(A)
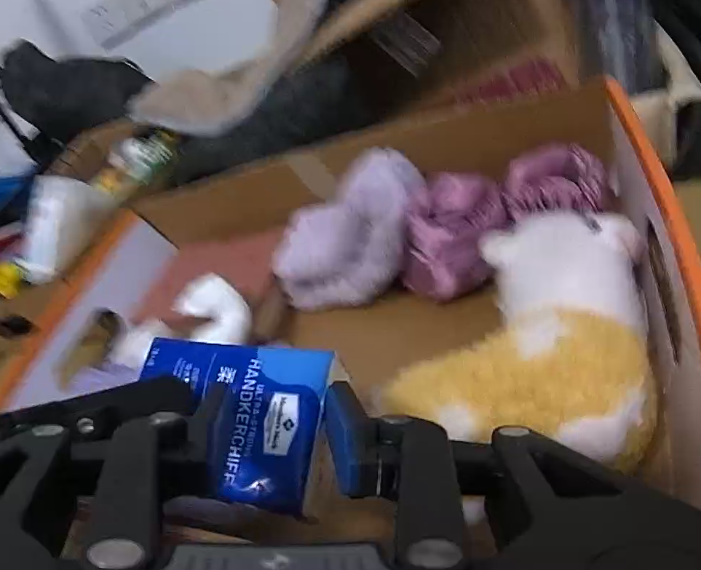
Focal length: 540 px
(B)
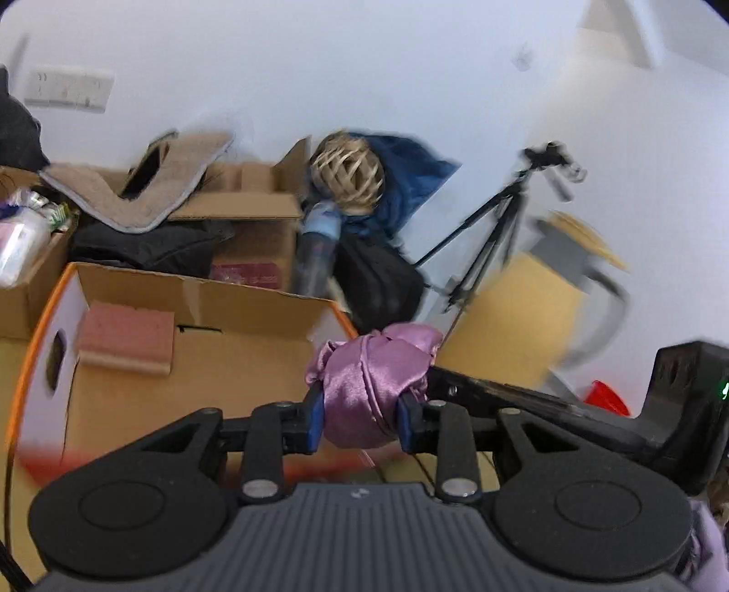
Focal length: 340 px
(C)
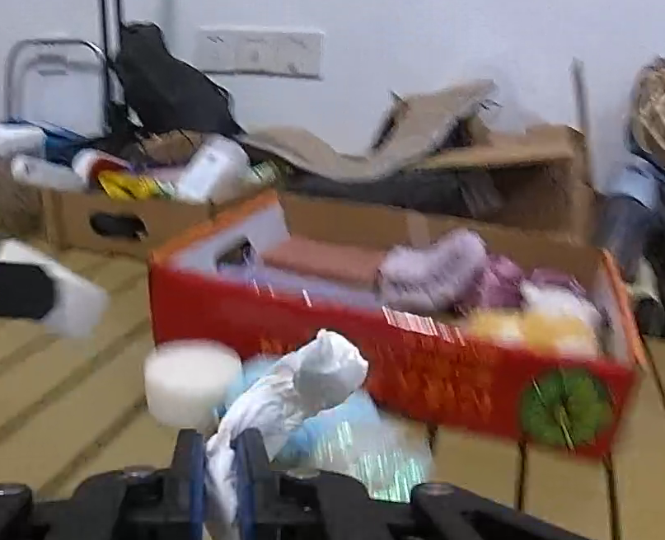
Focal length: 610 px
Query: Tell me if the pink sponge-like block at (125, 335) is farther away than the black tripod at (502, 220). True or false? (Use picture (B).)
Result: False
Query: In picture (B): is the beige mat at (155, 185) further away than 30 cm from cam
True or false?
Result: True
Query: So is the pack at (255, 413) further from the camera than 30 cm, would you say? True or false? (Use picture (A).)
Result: False
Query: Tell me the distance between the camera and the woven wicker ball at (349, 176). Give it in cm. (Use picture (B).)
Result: 78
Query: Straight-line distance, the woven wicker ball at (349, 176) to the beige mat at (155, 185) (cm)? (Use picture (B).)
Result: 47
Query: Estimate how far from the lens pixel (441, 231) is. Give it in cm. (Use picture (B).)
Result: 124
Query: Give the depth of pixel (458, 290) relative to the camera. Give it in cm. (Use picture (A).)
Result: 26
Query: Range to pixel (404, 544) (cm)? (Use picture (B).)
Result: 4
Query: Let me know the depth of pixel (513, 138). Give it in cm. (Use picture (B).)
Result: 112
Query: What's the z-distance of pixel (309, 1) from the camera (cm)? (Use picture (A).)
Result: 42
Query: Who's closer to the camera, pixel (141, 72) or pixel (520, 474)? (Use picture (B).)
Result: pixel (520, 474)
